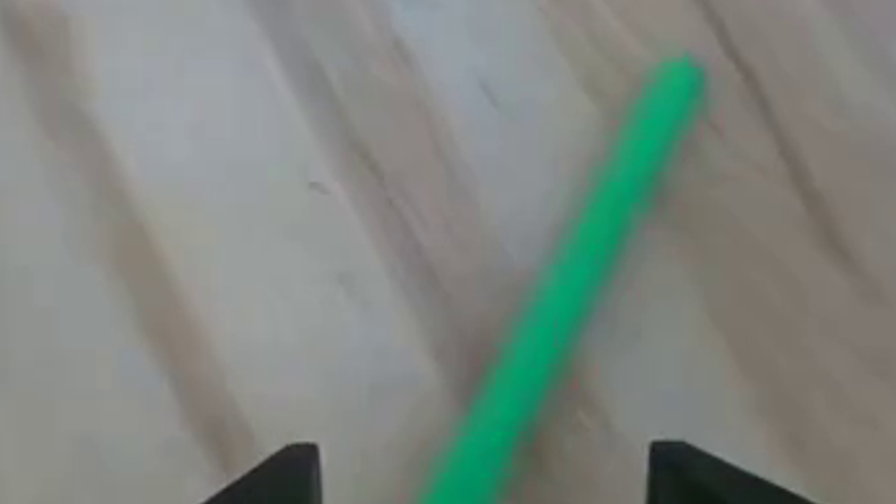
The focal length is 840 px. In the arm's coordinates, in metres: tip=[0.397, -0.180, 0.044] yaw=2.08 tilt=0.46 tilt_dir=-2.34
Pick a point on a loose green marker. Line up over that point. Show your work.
Loose green marker: at (520, 393)
Going straight down, the gripper lands at: (490, 452)
Gap right in the image ≈ 0.006 m
Gap up in the image ≈ 0.011 m
Image right, in the arm's axes = (cos(yaw), sin(yaw)) = (cos(2.08), sin(2.08)) = (-0.487, 0.873)
Image up, in the arm's axes = (-sin(yaw), cos(yaw)) = (-0.873, -0.487)
Move = gap right × image right + gap up × image up = 0.006 × (-0.487, 0.873) + 0.011 × (-0.873, -0.487) = (-0.013, 0.000) m
Goal = tip + move = (0.397, -0.180) + (-0.013, 0.000) = (0.384, -0.180) m
Length of the move = √((-0.013)² + 0.000²) = 0.013 m
Lined up to begin with (within 0.02 m)? 0.013 < 0.02, so yes
